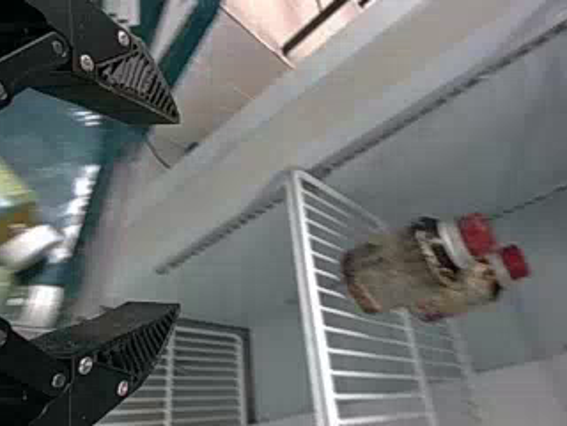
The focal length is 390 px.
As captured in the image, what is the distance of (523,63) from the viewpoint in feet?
0.988

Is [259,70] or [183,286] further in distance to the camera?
[259,70]

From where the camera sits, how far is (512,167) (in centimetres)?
43.2

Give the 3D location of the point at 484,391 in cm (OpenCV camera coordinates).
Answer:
(26.5, 23.5, 48.7)

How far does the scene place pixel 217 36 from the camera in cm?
103.3

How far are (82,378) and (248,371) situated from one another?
74.4 centimetres

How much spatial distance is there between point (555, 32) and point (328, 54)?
0.175 m

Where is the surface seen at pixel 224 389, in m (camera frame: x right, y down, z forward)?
(-0.112, 0.339, 0.747)

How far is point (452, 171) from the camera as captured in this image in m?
0.424

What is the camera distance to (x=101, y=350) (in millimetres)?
127

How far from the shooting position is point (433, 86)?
0.316m

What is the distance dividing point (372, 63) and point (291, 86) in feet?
0.231

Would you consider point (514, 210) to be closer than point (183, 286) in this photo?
Yes

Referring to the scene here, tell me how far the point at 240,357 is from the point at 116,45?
756 mm

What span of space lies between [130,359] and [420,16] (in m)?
0.272

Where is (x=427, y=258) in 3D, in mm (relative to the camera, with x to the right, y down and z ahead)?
(116, 36, 302)

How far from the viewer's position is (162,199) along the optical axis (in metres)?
0.415

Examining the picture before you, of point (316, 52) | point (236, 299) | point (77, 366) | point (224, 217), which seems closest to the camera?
point (77, 366)

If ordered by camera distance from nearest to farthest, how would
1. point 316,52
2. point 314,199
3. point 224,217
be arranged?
point 316,52 < point 314,199 < point 224,217

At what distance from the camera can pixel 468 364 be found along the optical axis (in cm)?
51.0

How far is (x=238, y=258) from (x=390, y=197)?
229 millimetres

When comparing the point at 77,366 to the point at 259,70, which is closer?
the point at 77,366

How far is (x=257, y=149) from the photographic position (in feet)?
1.194
